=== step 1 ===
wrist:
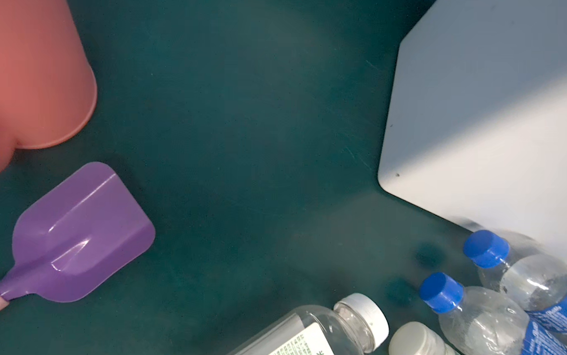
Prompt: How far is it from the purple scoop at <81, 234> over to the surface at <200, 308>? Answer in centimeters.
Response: Around 9.9 centimeters.

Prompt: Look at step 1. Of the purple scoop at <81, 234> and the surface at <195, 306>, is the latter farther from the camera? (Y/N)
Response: Y.

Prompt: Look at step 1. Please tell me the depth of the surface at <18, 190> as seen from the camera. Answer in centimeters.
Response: Around 17.8 centimeters.

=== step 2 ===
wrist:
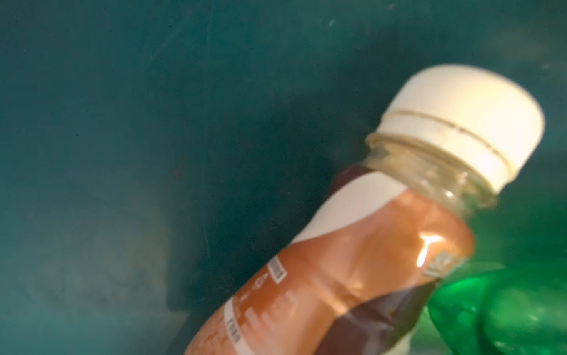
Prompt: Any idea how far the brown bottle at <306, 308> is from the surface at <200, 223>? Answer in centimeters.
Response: Around 5.5 centimeters.

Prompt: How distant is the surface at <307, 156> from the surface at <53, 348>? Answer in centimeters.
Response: Around 13.7 centimeters.

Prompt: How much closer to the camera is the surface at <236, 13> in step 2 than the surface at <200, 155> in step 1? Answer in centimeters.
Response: 15.1 centimeters.

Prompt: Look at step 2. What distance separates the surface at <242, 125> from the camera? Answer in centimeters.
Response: Around 9.3 centimeters.

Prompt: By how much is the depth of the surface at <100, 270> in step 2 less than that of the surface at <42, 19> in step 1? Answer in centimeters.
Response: 3.3 centimeters.

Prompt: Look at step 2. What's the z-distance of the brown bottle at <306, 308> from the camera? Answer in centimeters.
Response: Around 5.8 centimeters.

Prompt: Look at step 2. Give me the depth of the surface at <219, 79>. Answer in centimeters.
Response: Around 9.1 centimeters.

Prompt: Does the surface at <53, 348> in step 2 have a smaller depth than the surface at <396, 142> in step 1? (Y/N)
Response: Y.

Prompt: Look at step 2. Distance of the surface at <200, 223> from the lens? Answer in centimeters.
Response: Around 9.9 centimeters.

